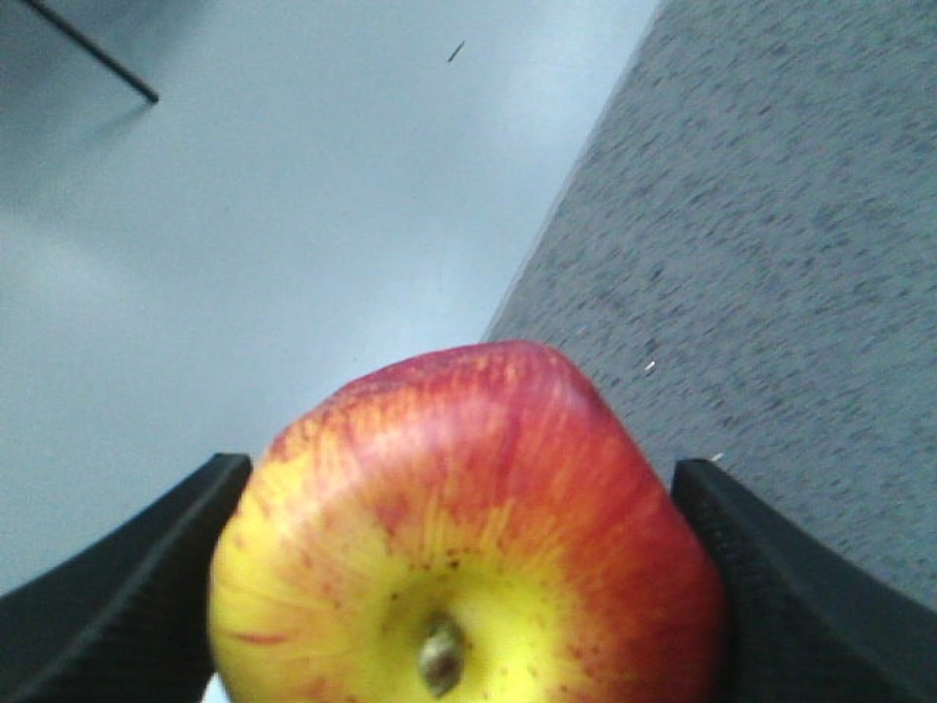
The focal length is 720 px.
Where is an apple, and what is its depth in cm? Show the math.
Position in the image: (457, 535)
Edge pixels: (230, 522), (684, 522)
Apparent size = 684 - 230 = 454 px
Actual size: about 5.9 cm
Distance = focal length * actual size / apparent size = 720 * 5.9 / 454 = 9.4 cm
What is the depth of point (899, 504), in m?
0.292
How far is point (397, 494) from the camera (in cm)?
8.8
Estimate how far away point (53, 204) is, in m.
1.327
